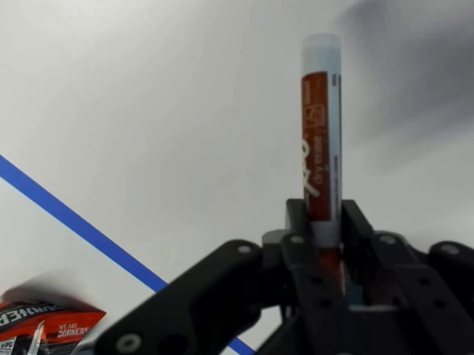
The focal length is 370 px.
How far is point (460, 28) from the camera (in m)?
0.198
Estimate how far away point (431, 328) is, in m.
0.079
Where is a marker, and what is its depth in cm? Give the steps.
Location: (322, 48)
Edge pixels: (303, 157), (340, 157)
Apparent span = 340 − 303 = 37 px
Actual span ≈ 1.6 cm
Distance from the camera = focal length × actual span / apparent span = 370 × 1.6 / 37 = 16.0 cm
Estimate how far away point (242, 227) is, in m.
0.319
